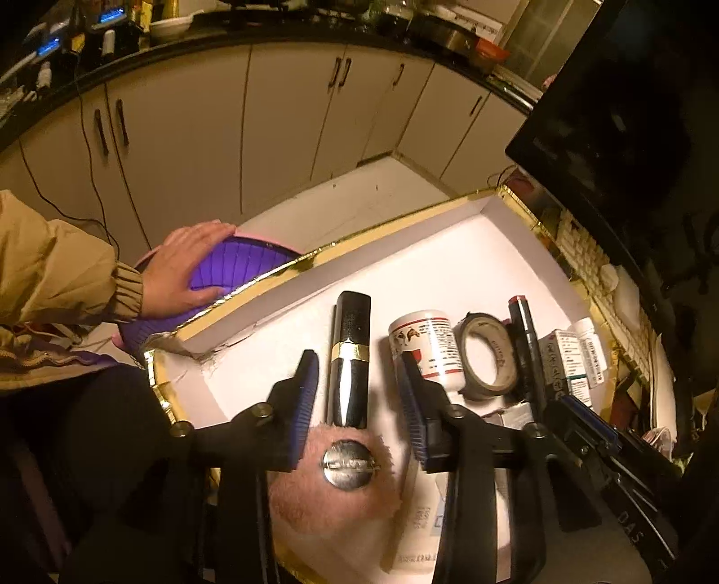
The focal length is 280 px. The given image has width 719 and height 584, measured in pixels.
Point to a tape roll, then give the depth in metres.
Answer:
(487, 354), 0.179 metres

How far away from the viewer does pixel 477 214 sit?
0.266 meters

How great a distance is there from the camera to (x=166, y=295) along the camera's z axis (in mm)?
251

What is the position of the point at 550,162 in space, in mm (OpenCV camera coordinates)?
(249, -171, 261)

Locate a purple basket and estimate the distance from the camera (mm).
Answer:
(237,265), 312 mm

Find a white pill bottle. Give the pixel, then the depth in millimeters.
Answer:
(427, 346), 129 millimeters

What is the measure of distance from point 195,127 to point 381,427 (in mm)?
785

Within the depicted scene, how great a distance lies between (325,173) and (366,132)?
30.2cm

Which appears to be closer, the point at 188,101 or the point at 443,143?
the point at 188,101

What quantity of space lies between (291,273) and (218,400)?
0.073 metres

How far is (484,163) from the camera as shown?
4.274 ft

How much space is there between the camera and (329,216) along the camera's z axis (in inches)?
47.37

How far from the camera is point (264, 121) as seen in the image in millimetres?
718

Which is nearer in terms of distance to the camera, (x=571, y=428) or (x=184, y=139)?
(x=571, y=428)

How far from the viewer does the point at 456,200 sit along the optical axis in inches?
7.71

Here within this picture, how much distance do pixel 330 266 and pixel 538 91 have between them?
2016 millimetres

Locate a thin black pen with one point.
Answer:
[334, 324]

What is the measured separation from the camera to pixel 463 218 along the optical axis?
245 millimetres

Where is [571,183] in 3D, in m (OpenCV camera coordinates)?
(0.279, -0.145, 0.259)

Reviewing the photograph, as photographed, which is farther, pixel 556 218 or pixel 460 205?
pixel 556 218

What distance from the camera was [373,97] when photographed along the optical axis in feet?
3.298
